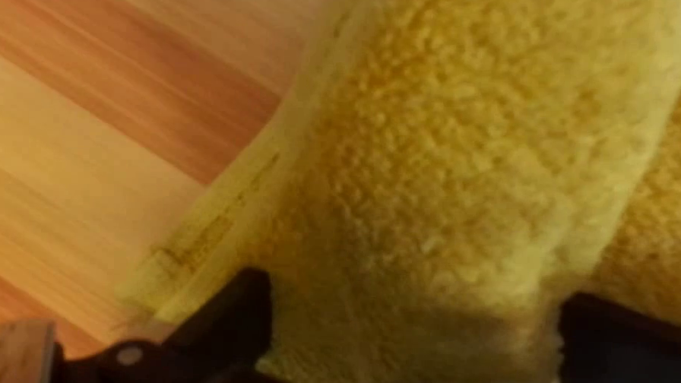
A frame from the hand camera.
range the spot at pixel column 112, row 202 to the wooden countertop at pixel column 13, row 118 = 1.4 inches
range the spot at pixel column 631, row 351 to the spot at pixel column 138, row 362 = 3.7 inches
range the spot at pixel column 327, row 6 to the spot at pixel column 359, row 345 = 3.1 inches
range the spot at pixel column 358, row 84 to the spot at pixel column 127, row 173 = 2.7 inches
more remote of the wooden countertop at pixel column 13, row 118 and the spot at pixel column 327, row 6 = the wooden countertop at pixel column 13, row 118
the spot at pixel column 358, row 84-the spot at pixel column 127, row 173 closer to camera = the spot at pixel column 358, row 84
the spot at pixel column 112, row 202 vs the spot at pixel column 138, row 362 depth delta = 2.0 inches
the spot at pixel column 359, row 345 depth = 5.1 inches
